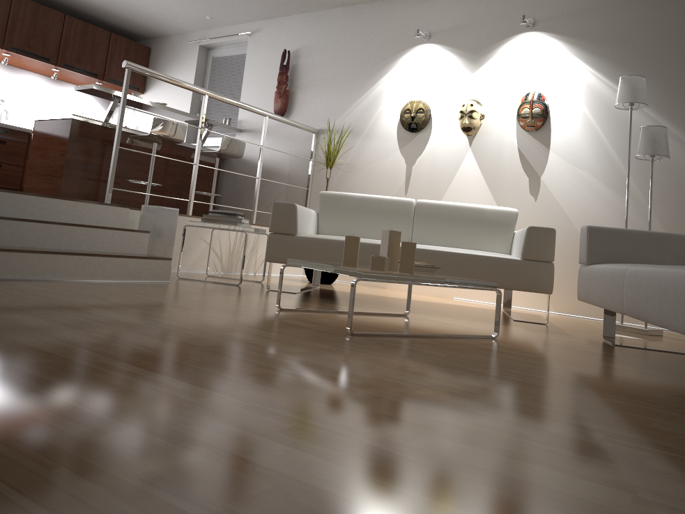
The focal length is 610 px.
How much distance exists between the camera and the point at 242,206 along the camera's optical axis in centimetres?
670

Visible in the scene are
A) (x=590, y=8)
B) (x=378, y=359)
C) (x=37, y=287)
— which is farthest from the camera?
(x=590, y=8)

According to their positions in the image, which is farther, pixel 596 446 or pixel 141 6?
pixel 141 6

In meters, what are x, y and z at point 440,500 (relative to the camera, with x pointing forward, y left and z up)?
(0.92, -0.14, -0.34)

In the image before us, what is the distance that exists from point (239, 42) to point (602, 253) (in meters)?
5.33

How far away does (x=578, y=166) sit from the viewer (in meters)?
4.70

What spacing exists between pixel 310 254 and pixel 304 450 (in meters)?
2.85

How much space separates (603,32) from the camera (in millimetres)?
4603

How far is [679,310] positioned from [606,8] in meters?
3.63

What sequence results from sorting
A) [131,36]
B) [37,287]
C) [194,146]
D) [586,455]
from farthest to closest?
[131,36] > [194,146] > [37,287] > [586,455]

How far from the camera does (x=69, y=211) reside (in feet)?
12.4

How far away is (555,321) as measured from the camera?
13.5 feet

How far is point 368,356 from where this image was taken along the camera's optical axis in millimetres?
2013

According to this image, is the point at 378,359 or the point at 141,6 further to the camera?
the point at 141,6

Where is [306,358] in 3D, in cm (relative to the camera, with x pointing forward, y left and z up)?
(186, 11, -29)

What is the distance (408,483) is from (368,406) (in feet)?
1.39

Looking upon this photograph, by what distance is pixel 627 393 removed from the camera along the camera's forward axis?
1.87 metres

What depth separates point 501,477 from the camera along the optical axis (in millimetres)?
1044

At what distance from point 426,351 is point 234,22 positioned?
575cm

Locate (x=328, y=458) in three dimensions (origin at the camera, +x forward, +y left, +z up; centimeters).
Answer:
(104, 2, -32)

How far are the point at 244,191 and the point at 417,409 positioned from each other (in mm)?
5530

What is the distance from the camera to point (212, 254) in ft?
16.9

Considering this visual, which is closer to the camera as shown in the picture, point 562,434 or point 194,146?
point 562,434
